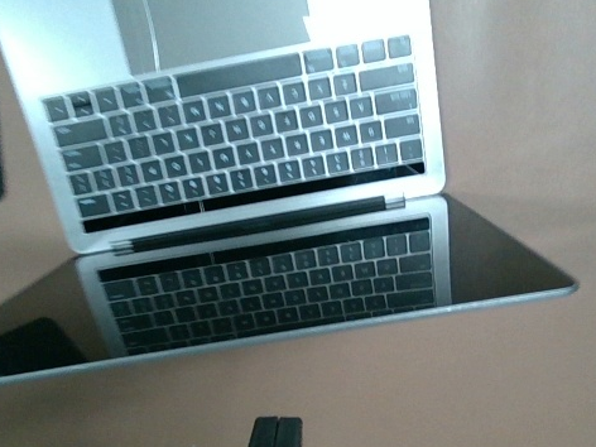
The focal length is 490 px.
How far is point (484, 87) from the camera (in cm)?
36.4
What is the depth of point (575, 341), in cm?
42.8
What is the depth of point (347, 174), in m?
0.376
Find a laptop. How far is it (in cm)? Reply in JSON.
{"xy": [211, 97], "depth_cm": 35.7}
